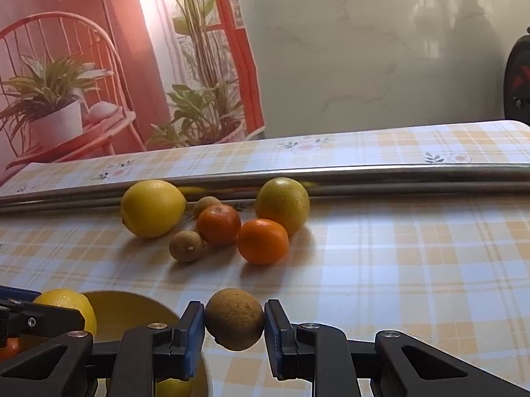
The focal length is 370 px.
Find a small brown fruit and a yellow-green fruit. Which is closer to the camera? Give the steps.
Small brown fruit: at (233, 311), depth ≈ 13.0 cm
Yellow-green fruit: at (151, 205), depth ≈ 32.4 cm
Comparison: 13.0 < 32.4
Closer to the camera: small brown fruit
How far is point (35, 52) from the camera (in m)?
0.692
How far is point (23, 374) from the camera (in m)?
0.070
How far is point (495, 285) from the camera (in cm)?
20.7
